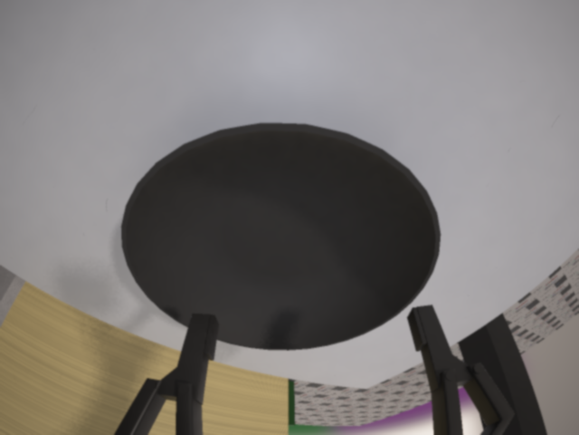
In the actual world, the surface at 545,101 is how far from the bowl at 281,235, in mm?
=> ~196 millimetres.
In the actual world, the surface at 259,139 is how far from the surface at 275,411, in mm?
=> ~662 millimetres.
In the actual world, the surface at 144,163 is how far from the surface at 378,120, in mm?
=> ~132 millimetres.
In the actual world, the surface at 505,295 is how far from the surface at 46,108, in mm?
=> ~442 millimetres.
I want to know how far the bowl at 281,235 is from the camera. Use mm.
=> ~180 millimetres.
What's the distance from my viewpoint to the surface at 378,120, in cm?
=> ~13.6 centimetres.
